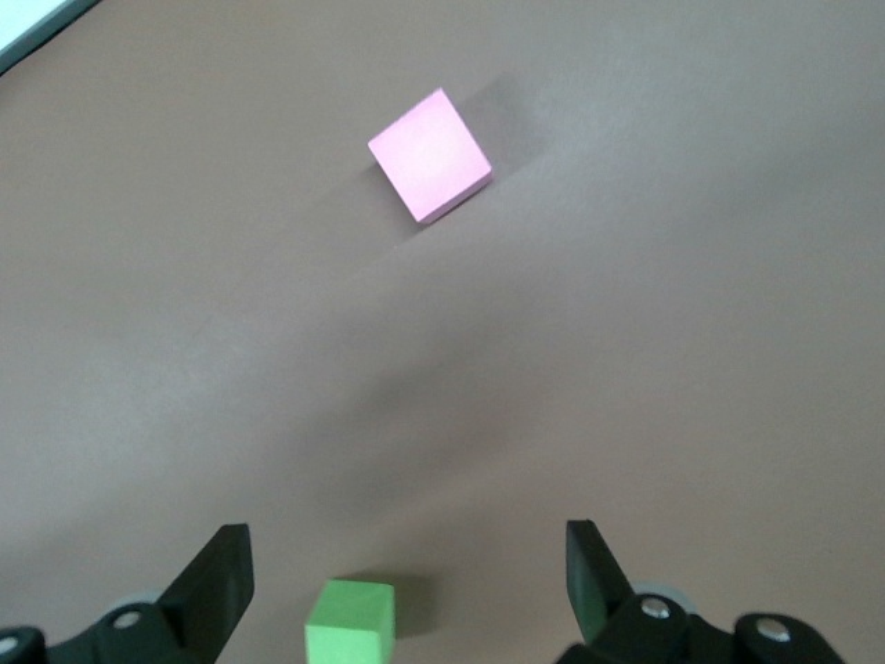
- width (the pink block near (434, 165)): 5.8 cm
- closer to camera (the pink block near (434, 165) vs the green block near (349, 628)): the pink block
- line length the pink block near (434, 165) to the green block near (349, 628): 35.9 cm
